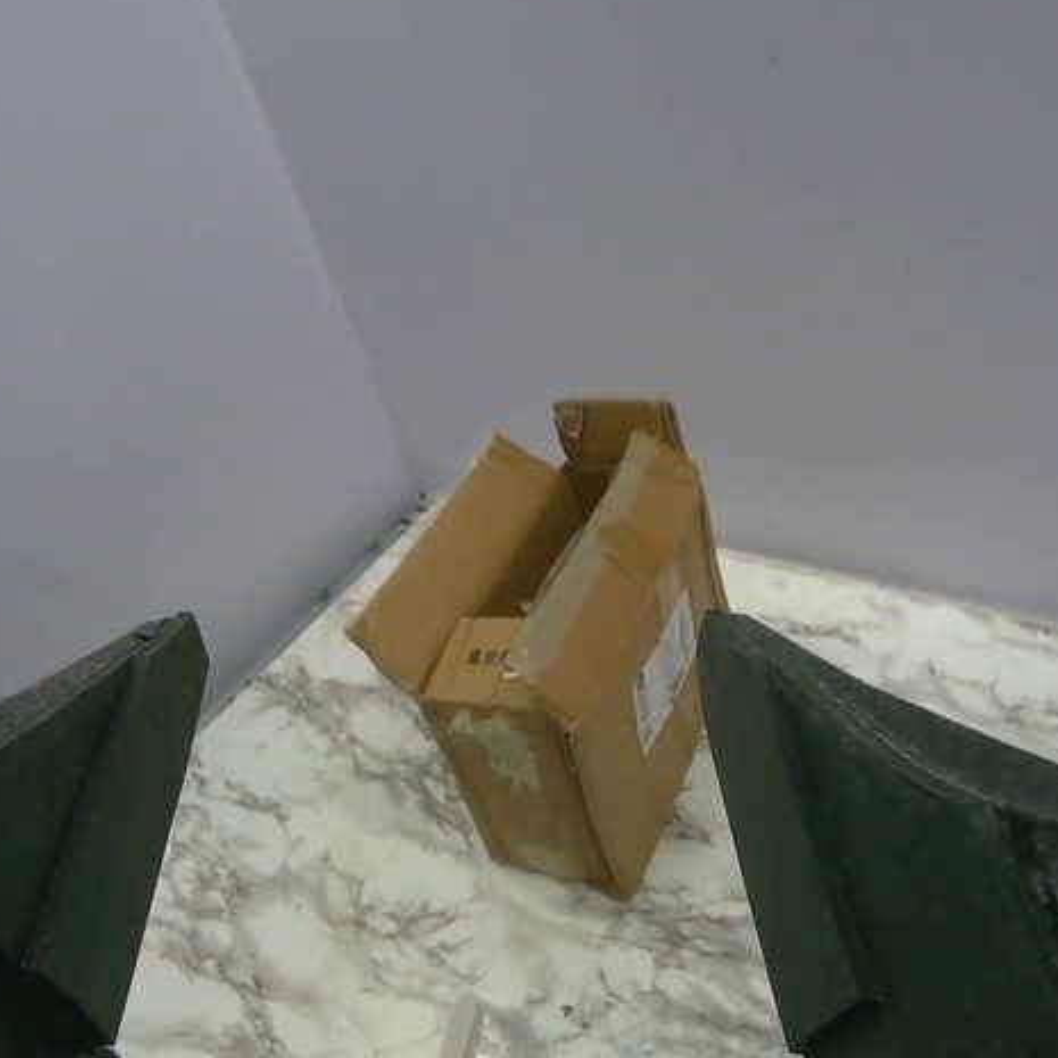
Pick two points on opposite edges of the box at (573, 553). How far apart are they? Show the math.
True size ≈ 36.5 cm
Opposite edges: (473, 818), (631, 401)
Apparent size = √((631 - 473)² + (818 - 401)²) = 446 px
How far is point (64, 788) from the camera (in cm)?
10.8
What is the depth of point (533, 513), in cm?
78.2
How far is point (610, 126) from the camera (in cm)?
76.1
